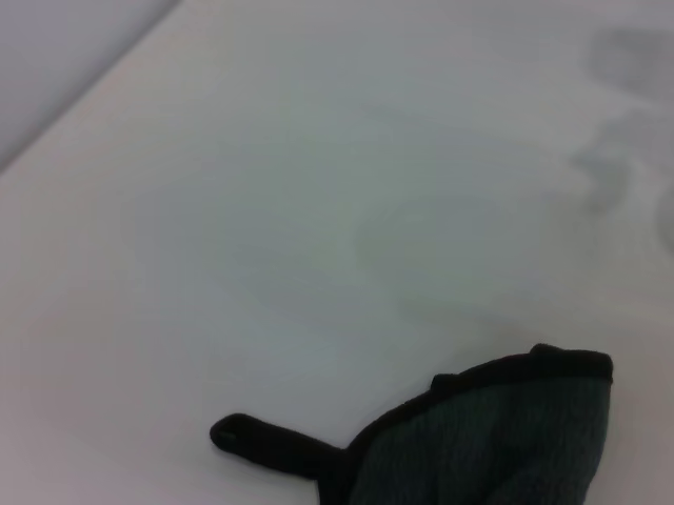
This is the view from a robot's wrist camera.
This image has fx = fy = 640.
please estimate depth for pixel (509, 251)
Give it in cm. 26.2cm
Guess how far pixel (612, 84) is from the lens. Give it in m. 0.323m
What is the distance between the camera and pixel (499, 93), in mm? 321mm
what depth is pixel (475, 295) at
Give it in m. 0.252m
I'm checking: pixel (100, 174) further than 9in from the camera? Yes
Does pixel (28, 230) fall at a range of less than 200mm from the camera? No
